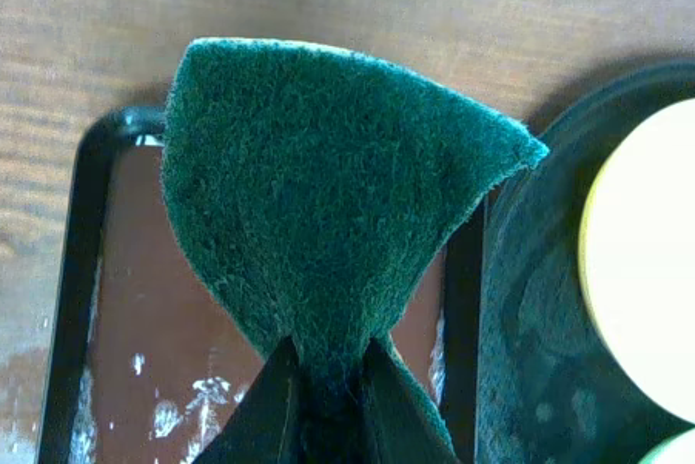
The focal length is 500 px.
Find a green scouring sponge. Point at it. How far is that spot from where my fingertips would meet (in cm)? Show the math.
Where the fingertips would meet: pixel (324, 364), depth ≈ 9.5 cm
Green scouring sponge: pixel (325, 202), depth ≈ 8.9 cm
Ahead = object depth - fingertip depth = 8.9 - 9.5 = -0.6 cm
Right of the fingertips ≈ 0.0 cm
Down from the fingertips ≈ -3.1 cm
Straight-line distance = sqrt(ahead^2 + right^2 + down^2) = sqrt((-0.6)^2 + 0.0^2 + (-3.1)^2) = 3.2 cm
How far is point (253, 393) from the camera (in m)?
0.07
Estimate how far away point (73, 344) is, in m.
0.22
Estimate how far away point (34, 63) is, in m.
0.25
